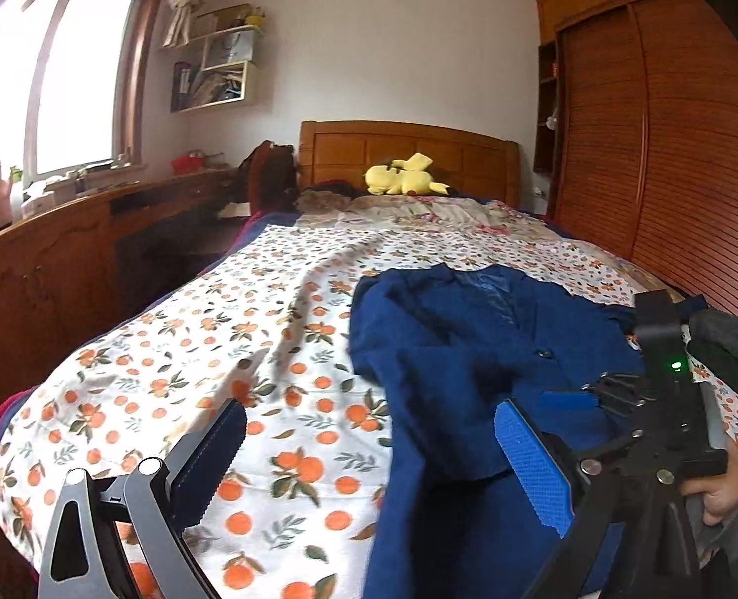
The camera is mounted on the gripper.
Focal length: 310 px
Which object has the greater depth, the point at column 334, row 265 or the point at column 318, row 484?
point at column 334, row 265
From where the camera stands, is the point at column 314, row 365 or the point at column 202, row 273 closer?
point at column 314, row 365
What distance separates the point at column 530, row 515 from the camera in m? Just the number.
0.177
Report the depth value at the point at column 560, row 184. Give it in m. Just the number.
1.517
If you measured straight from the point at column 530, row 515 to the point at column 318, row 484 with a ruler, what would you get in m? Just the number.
0.182
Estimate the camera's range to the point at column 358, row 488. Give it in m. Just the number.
0.219
